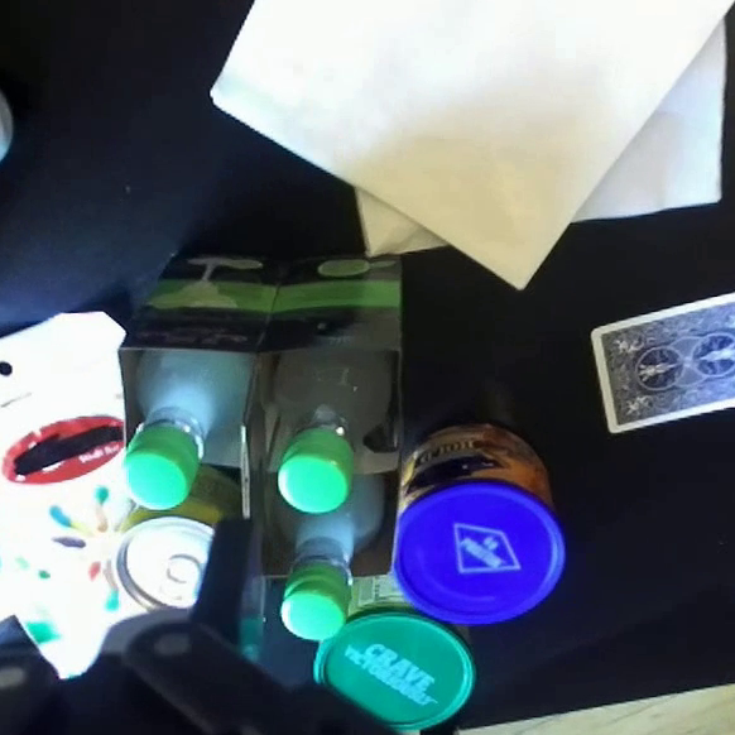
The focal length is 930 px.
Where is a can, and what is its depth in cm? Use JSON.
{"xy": [476, 522], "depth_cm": 44.8}
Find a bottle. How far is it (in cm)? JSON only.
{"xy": [190, 379], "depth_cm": 35.4}
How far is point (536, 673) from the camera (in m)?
0.585
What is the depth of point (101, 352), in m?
0.480
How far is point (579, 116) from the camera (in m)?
0.407
